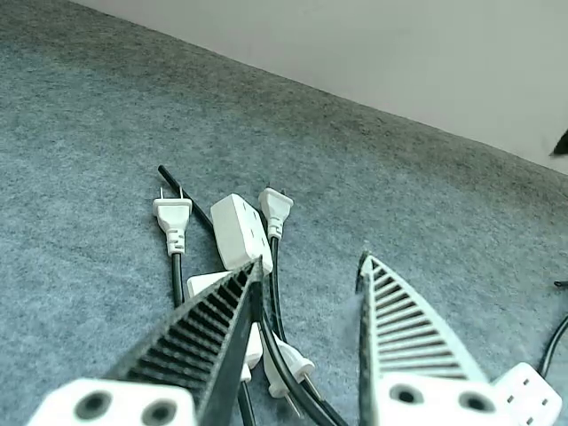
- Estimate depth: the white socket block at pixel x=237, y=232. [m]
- about 0.221 meters
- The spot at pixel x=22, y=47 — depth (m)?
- about 0.336 meters
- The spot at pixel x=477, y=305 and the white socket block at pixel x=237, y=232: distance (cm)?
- about 17.0 centimeters
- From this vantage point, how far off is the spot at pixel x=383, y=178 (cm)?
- about 34.6 centimeters
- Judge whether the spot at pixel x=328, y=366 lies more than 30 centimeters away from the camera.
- no
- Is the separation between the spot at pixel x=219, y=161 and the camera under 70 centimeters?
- yes
